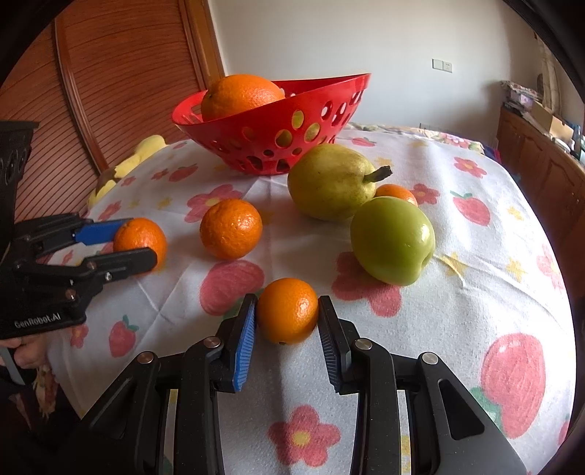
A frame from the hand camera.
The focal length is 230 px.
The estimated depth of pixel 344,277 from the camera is 5.7 inches.
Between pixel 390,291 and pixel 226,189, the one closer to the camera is pixel 390,291.
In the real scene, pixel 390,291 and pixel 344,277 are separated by 1.3 inches, point to point.
